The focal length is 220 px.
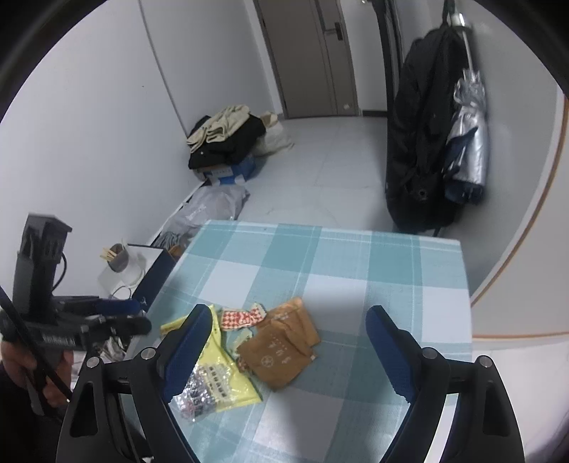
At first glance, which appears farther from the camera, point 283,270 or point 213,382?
point 283,270

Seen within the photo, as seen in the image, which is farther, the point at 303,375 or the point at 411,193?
the point at 411,193

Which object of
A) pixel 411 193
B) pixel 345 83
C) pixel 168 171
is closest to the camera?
pixel 411 193

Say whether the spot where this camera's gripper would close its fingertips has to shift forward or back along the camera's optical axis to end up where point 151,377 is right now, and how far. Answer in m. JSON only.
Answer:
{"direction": "back", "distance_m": 0.075}

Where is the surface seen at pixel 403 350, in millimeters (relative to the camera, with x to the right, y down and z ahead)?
(44, 40, 70)

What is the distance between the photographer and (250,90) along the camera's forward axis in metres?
1.62

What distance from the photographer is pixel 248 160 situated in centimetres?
130.3

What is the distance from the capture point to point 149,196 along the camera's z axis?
952 mm

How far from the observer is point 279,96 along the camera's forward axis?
197.1 cm

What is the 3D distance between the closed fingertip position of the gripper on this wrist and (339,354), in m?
0.11

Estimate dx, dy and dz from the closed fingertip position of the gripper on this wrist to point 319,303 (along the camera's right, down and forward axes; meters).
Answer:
(0.033, 0.028, 0.114)

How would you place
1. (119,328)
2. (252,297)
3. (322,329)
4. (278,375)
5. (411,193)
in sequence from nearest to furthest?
(119,328)
(278,375)
(322,329)
(252,297)
(411,193)

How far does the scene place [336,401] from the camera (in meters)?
0.17

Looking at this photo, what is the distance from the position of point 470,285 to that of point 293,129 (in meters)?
2.00

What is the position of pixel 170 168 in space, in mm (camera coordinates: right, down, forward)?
(-678, -441, 1050)

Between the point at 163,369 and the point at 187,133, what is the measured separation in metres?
1.41

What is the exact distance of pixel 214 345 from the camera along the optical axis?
210mm

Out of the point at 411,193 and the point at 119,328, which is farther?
the point at 411,193

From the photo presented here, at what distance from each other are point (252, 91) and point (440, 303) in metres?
2.17

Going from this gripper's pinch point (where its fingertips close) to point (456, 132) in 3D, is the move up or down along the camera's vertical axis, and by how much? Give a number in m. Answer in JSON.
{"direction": "up", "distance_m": 0.197}

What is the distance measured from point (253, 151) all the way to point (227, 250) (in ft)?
4.14

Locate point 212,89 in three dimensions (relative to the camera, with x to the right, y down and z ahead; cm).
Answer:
(-55.3, -112.7, 119.7)

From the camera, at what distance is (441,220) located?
1.170 feet

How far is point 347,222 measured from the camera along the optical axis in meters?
0.91

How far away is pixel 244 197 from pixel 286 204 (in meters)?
0.23

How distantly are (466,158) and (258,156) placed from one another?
146.5cm

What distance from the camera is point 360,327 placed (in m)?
0.21
